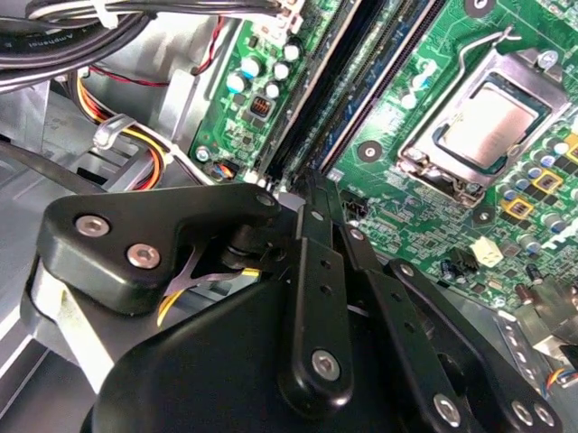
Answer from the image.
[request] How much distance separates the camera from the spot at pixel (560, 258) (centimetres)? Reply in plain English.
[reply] Along the camera's viewing axis, the spot at pixel (560, 258) is 20.7 cm out.
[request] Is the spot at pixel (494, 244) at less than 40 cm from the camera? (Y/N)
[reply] Y.
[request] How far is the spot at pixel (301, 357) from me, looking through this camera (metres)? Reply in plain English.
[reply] The spot at pixel (301, 357) has a depth from the camera of 0.064 m.
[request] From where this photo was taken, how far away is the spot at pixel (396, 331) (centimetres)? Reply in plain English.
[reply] From the lens, the spot at pixel (396, 331) is about 8.2 cm away.
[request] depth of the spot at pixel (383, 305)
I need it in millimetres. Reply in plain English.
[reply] Looking through the camera, the spot at pixel (383, 305) is about 91 mm away.
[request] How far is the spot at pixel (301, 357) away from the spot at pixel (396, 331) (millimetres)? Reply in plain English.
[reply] A straight line from the spot at pixel (301, 357) to the spot at pixel (396, 331) would be 29 mm long.
